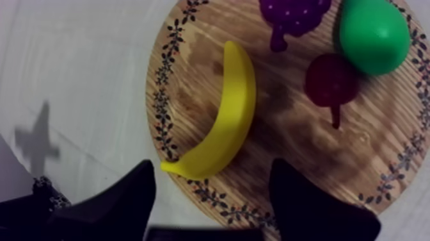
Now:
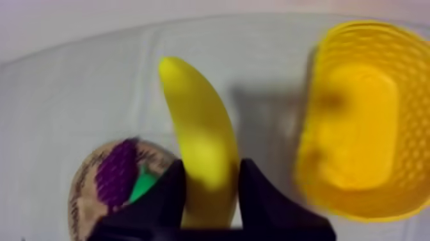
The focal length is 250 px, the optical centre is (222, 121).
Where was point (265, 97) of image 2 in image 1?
out of view
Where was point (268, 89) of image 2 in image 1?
out of view
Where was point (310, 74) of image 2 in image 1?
out of view
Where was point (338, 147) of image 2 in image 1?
out of view
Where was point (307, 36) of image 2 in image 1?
out of view
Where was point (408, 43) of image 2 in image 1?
out of view
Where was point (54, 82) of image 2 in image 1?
out of view
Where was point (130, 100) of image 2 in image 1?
out of view
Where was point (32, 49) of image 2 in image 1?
out of view
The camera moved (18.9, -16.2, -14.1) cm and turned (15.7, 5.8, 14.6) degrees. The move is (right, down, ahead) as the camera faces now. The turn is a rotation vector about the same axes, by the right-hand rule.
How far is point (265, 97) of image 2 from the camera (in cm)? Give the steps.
Same point in image 1: out of view, so can't triangulate
Depth ≈ 35.8 cm
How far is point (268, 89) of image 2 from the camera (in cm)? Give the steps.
Same point in image 1: out of view, so can't triangulate
Depth ≈ 35.9 cm
